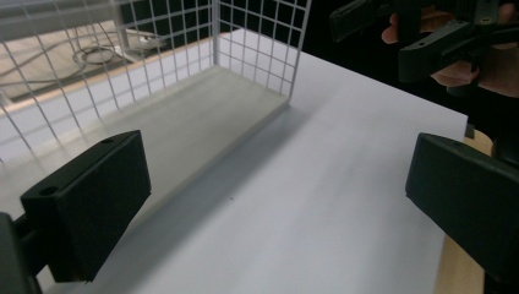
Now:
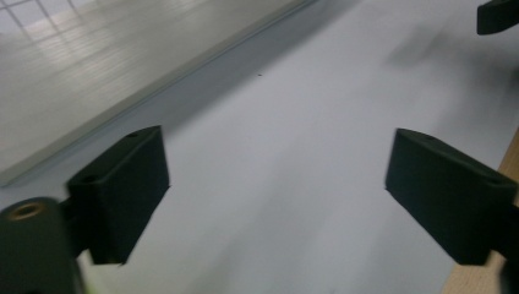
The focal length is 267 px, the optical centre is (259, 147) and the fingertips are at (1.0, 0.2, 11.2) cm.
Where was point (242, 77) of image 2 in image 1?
[217, 202]
